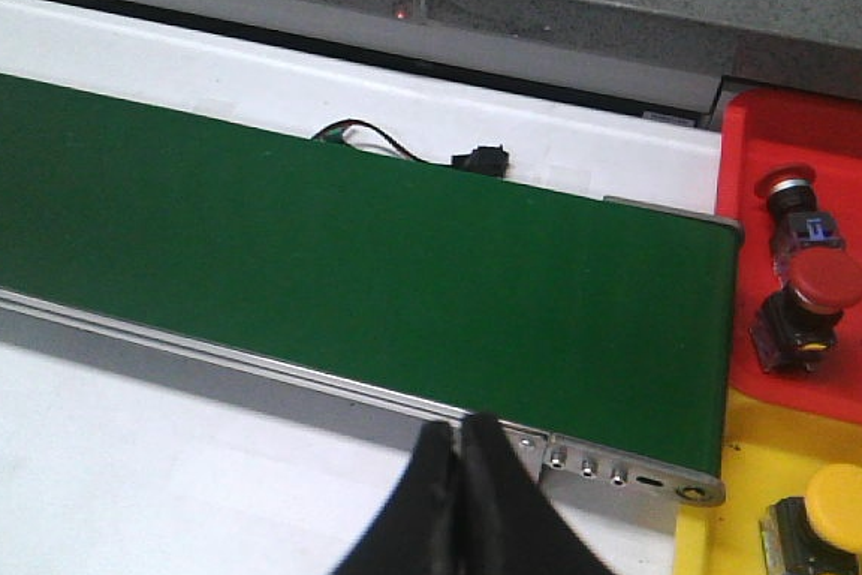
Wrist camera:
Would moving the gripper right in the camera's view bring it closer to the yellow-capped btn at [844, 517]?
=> Yes
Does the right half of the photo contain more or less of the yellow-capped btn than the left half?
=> More
